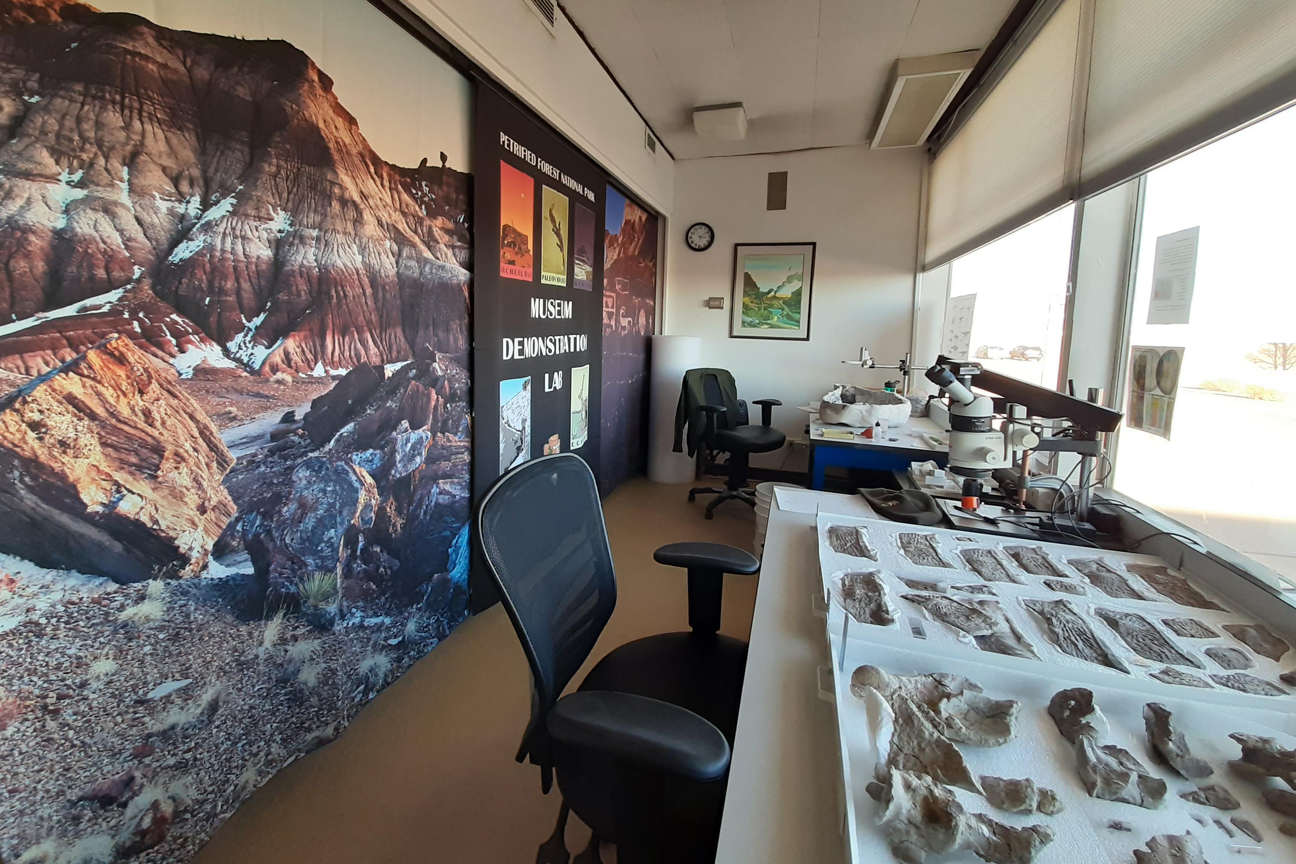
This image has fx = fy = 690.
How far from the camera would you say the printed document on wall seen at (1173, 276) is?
~2.34m.
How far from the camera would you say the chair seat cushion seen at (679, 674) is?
~1.97m.
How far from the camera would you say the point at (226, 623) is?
~2.09m.
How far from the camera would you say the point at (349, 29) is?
~2.36m.
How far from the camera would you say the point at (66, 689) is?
~1.74m.
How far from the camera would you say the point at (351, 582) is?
~2.50m.
